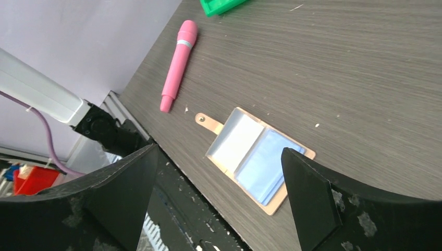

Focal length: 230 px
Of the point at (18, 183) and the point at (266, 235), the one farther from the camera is the point at (18, 183).
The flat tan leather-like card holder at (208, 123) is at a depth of 0.409 metres.
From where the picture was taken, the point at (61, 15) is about 0.583 metres away.
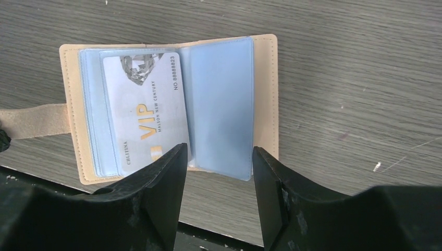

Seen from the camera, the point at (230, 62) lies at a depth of 0.150 metres.
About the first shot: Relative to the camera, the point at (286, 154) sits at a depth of 0.139 metres.
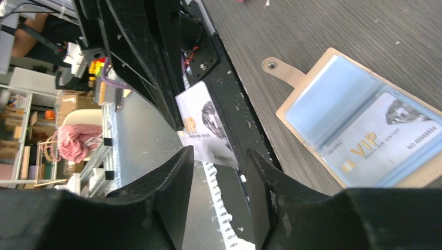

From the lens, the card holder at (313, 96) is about 0.265 metres away.
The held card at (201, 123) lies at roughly 0.149 metres from the camera.
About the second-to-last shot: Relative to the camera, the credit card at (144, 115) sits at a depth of 0.165 metres.
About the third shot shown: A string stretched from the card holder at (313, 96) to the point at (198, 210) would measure 0.261 metres.
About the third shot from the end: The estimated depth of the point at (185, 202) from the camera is 0.399 metres.
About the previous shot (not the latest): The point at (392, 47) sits 0.156 metres from the camera.
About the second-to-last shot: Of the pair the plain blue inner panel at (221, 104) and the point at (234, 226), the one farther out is the point at (234, 226).
